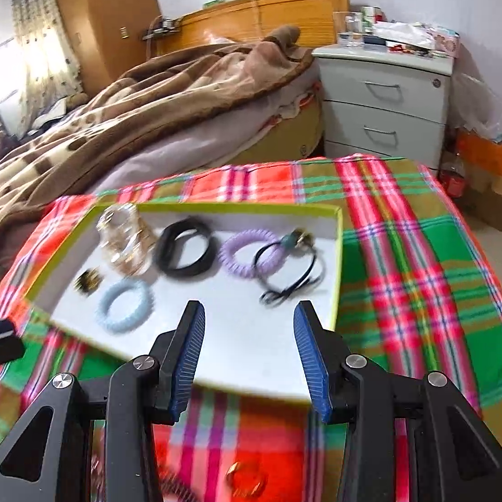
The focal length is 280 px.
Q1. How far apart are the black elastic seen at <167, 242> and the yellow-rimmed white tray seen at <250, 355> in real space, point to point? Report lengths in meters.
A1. 0.13m

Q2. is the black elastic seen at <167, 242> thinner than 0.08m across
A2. yes

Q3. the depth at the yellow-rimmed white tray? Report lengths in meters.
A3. 0.18m

